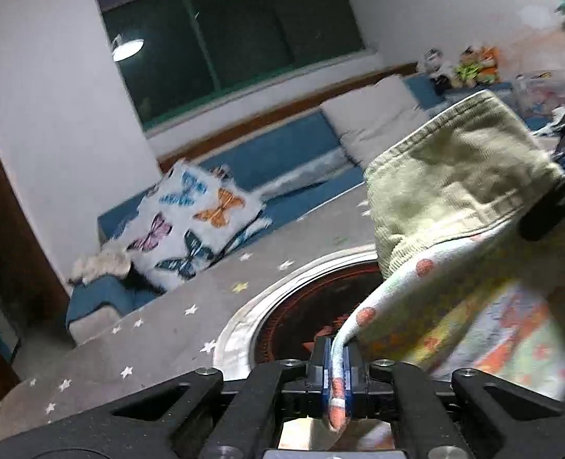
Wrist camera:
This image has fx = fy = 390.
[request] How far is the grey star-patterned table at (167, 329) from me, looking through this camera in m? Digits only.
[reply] 0.52
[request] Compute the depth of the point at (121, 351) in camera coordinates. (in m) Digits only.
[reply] 0.51
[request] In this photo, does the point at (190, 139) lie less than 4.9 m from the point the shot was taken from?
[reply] yes
